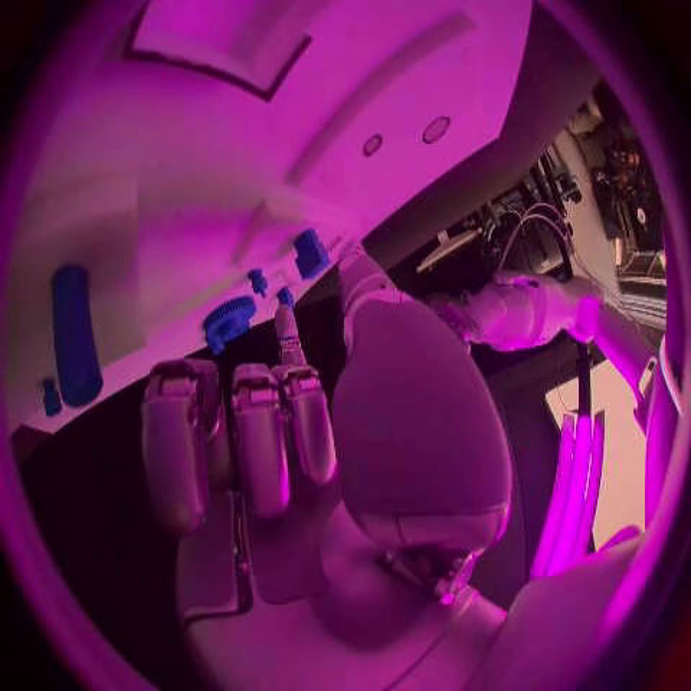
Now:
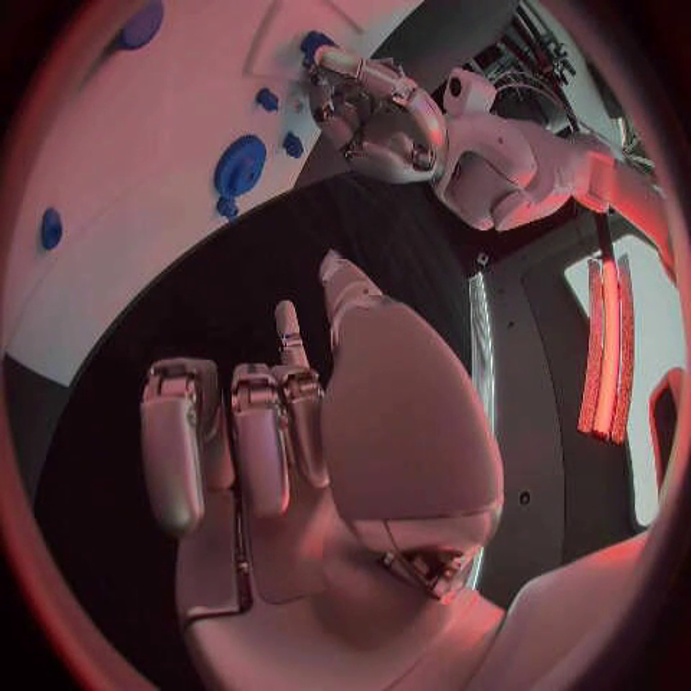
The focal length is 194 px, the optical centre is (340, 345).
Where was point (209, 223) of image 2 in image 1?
[196, 347]
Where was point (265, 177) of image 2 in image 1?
[256, 313]
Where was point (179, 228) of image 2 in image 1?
[166, 353]
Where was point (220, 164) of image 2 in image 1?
[208, 318]
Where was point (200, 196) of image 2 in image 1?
[188, 335]
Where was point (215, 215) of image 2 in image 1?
[202, 342]
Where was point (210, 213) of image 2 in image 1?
[198, 341]
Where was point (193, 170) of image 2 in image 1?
[181, 324]
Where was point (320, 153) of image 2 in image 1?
[317, 288]
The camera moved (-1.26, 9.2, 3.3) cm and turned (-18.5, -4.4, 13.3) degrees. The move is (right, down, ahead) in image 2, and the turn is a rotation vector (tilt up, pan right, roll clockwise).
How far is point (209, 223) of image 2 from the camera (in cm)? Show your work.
Same point in image 1: (196, 347)
Lens distortion: too large to triangulate
Depth by eye ≈ 18.5 cm
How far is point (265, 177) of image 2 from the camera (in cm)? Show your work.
Same point in image 1: (256, 313)
Lens distortion: too large to triangulate
Depth by eye ≈ 21.6 cm
